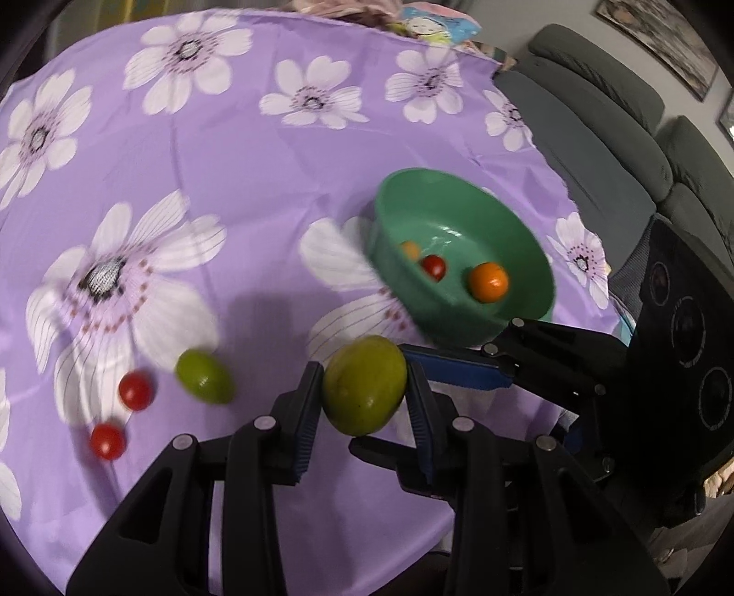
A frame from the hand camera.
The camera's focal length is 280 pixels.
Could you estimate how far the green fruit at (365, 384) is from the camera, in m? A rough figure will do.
0.10m.
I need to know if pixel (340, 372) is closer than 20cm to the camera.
Yep.
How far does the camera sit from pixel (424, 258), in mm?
289mm.
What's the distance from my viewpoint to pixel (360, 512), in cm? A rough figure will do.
15cm.
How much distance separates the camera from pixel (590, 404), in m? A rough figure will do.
0.09m.
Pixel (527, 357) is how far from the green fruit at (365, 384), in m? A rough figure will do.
0.08m.
